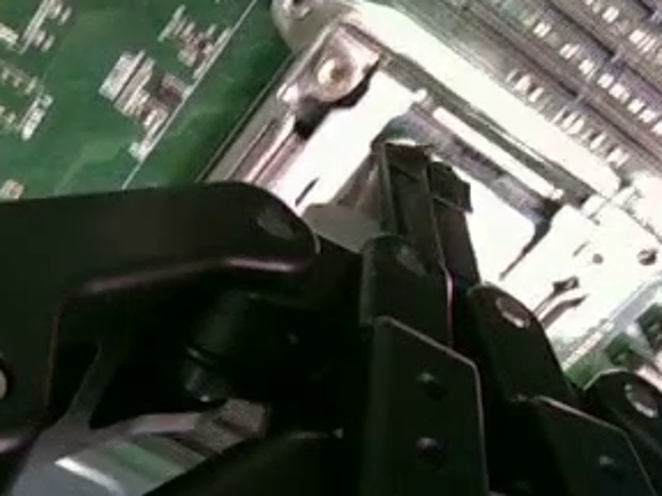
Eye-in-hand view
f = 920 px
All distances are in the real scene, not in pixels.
Q: What's the length of the vector from pixel (568, 58) to pixel (492, 31)? Roughly is fine. Reply in plain English.
A: The distance is about 16 mm.
Q: Work out how far pixel (358, 54) is from the camera's viewpoint. Roughly is fine. Reply in plain English.
A: It's roughly 172 mm from the lens.
Q: What's the length of the vector from pixel (358, 54) to pixel (614, 12)? Roughly is fine. Reply in plain English.
A: ~49 mm
Q: Along the viewing direction, how far away is pixel (337, 317)? Roughly is fine. Reply in plain English.
A: I'd say 115 mm.
Q: Which lies at the greater depth: pixel (224, 344) or pixel (614, 12)? Reply in plain English.
A: The more distant is pixel (614, 12).
